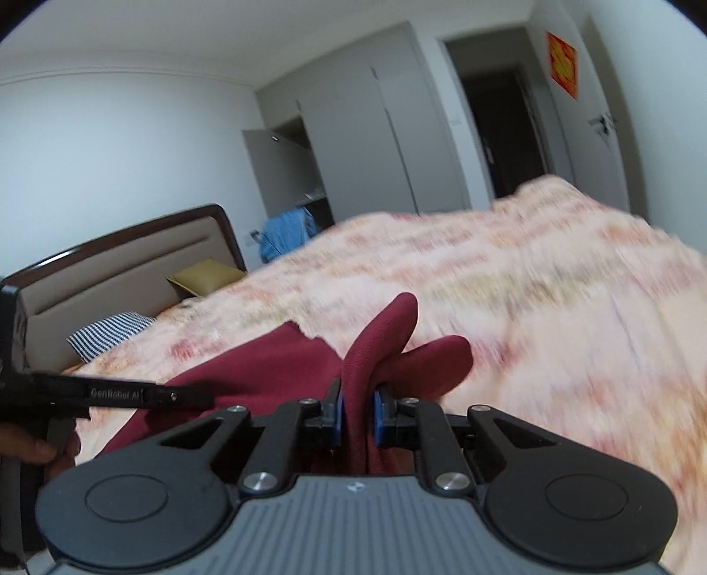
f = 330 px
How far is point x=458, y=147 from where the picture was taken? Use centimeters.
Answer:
248
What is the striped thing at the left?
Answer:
A pillow
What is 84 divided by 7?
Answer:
84 divided by 7 is 12.
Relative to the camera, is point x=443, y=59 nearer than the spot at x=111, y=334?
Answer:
no
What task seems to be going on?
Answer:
Grippers are handling a dark red cloth, perhaps to fold it.
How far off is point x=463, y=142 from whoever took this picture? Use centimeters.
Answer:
245
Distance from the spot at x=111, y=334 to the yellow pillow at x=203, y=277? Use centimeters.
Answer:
79
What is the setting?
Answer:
A bedroom
